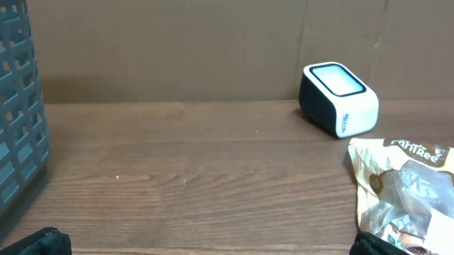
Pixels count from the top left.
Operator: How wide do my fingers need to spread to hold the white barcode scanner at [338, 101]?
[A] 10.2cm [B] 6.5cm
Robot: [A] 10.2cm
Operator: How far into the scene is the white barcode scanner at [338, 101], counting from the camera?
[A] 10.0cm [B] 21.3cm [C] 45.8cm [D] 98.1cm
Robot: [C] 45.8cm
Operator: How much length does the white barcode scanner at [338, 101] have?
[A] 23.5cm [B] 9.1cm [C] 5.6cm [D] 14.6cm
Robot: [D] 14.6cm
